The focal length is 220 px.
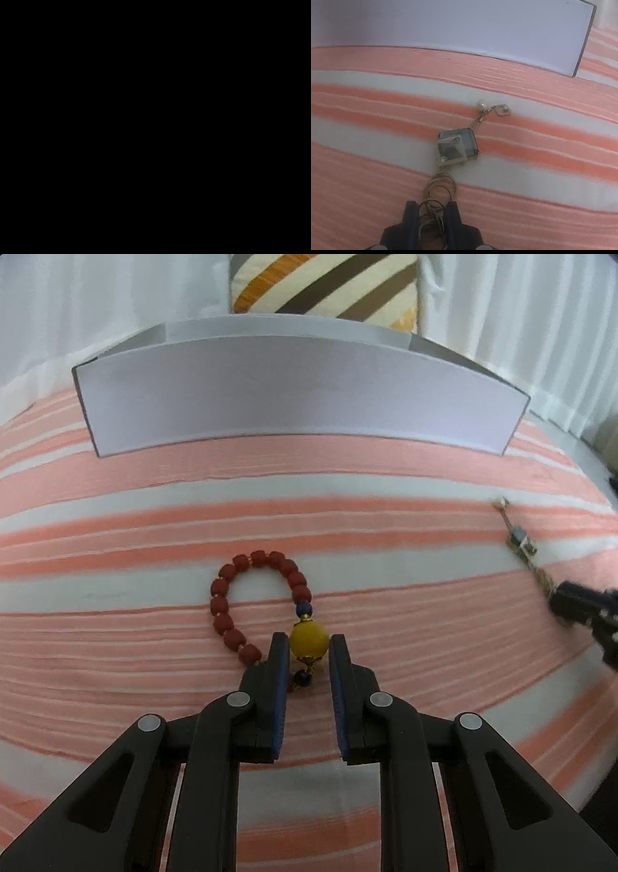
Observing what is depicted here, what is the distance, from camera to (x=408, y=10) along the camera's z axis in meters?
0.24

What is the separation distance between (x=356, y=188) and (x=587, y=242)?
0.16 meters

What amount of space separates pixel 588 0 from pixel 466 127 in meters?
0.21

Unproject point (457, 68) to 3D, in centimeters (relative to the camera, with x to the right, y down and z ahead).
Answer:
(-0.7, -6.4, 24.5)

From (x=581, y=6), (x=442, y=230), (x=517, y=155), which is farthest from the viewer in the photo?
(x=581, y=6)

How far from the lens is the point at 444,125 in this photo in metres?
0.18

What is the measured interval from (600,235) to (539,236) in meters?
0.05

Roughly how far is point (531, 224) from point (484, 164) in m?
0.05

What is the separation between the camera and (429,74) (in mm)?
233

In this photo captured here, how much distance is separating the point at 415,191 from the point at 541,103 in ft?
0.48

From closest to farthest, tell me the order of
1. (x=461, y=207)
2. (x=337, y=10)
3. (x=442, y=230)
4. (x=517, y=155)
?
(x=442, y=230) → (x=461, y=207) → (x=517, y=155) → (x=337, y=10)

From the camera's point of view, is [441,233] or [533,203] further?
[533,203]

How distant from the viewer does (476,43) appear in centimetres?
26.0

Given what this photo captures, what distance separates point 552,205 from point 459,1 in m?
0.22

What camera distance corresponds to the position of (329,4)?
9.35 inches

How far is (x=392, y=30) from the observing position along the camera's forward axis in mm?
263

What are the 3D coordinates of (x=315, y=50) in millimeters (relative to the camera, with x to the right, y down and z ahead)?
(-232, -127, 287)

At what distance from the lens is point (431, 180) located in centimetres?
14.0

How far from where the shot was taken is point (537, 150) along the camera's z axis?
16.9 centimetres

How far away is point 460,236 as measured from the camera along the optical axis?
3.25 inches

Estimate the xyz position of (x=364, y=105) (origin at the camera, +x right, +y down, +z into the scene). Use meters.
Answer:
(-0.092, -0.020, 0.193)

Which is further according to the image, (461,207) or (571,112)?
(571,112)

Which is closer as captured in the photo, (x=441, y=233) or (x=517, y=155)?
(x=441, y=233)
